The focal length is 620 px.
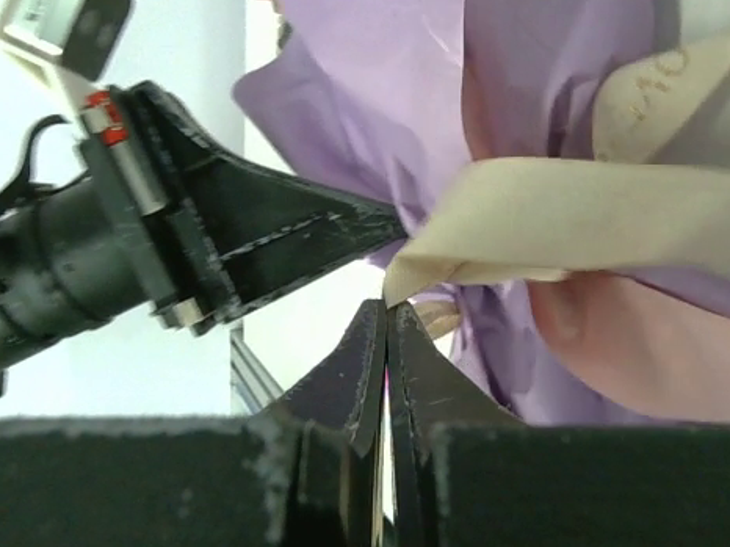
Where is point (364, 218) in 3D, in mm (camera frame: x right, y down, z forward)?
(0, -23, 254)

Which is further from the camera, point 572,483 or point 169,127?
point 169,127

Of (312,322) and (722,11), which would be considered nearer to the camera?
(722,11)

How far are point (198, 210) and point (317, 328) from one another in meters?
0.292

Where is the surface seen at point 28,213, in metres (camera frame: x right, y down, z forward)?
(-0.128, -0.023, 0.240)

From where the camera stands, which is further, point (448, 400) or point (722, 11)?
point (722, 11)

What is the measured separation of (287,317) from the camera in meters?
0.591

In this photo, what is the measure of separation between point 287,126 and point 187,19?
425 millimetres

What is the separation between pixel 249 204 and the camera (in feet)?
0.803

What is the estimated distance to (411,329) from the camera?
0.119 meters

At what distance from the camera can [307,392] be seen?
0.297 feet

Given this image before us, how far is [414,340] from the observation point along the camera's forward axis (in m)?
0.112

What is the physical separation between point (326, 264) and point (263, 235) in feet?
0.097

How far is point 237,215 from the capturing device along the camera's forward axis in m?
0.245

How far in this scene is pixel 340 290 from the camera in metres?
0.471

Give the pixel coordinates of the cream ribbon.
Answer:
(668, 217)

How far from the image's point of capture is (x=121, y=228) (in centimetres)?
22.7
